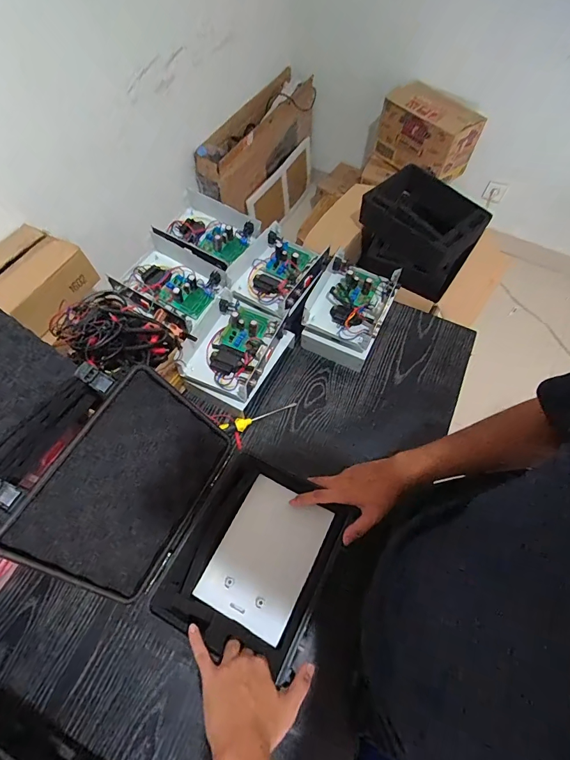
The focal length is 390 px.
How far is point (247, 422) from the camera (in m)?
0.758
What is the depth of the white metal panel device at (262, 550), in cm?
60.8
